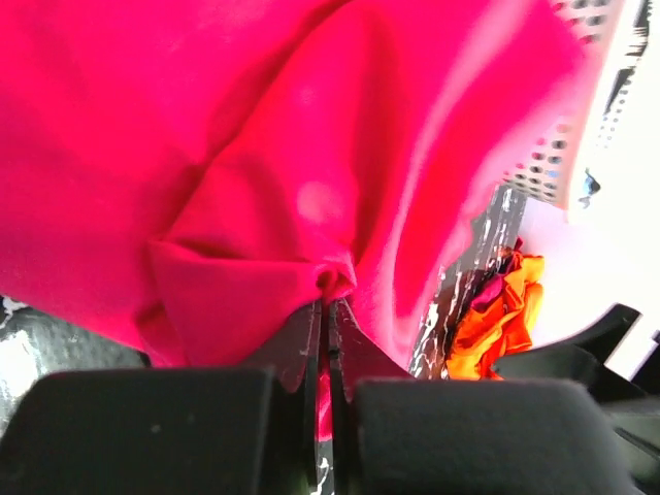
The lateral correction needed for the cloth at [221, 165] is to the left.
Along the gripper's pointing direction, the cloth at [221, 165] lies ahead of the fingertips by 0.02 metres.
